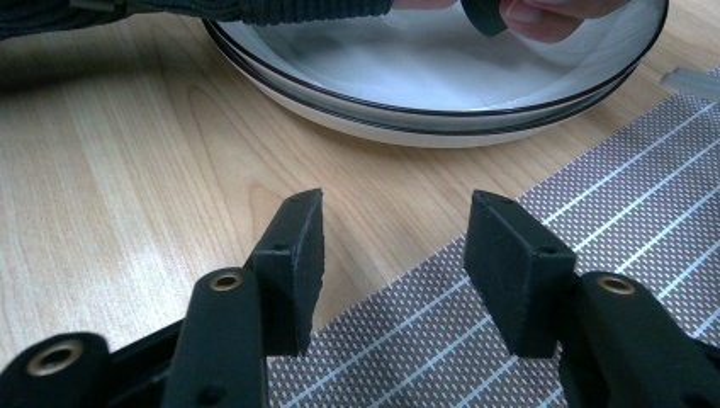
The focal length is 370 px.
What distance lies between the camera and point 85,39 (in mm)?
170

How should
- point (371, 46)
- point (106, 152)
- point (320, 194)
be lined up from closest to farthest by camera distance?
point (320, 194) → point (106, 152) → point (371, 46)

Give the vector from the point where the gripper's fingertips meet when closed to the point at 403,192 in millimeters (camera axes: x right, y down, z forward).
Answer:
(7, -10, 20)

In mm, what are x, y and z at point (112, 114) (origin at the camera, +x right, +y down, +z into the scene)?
(-100, -36, 148)

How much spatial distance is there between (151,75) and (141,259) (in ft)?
0.286

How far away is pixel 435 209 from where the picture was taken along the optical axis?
0.426 feet

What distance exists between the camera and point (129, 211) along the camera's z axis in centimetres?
12.7

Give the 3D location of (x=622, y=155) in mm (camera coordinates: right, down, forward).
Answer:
(104, -19, 144)

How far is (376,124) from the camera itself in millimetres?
108

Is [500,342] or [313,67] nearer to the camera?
[500,342]

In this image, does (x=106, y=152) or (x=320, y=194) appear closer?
(x=320, y=194)

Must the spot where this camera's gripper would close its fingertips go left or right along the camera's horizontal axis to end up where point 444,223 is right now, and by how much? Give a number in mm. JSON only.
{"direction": "right", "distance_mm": 20}

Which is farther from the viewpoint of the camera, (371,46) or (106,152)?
(371,46)

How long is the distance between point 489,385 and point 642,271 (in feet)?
0.217

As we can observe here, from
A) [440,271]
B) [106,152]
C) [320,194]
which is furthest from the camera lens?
[106,152]

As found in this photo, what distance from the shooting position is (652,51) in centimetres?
17.7

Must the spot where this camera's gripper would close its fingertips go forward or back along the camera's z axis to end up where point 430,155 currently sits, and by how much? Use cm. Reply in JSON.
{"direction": "forward", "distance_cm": 2.9}

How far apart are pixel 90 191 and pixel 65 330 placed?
49 mm

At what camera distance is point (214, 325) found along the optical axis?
0.056 m

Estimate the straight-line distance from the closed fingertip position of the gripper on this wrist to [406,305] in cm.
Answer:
2.5

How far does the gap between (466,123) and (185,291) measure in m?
0.098

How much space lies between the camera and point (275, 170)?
137 millimetres

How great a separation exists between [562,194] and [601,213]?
0.014 metres

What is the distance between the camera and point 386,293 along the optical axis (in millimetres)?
114

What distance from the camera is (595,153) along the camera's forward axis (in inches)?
5.68

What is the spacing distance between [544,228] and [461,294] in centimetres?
4.6

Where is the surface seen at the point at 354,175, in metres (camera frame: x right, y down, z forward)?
(-0.002, -0.010, 0.136)
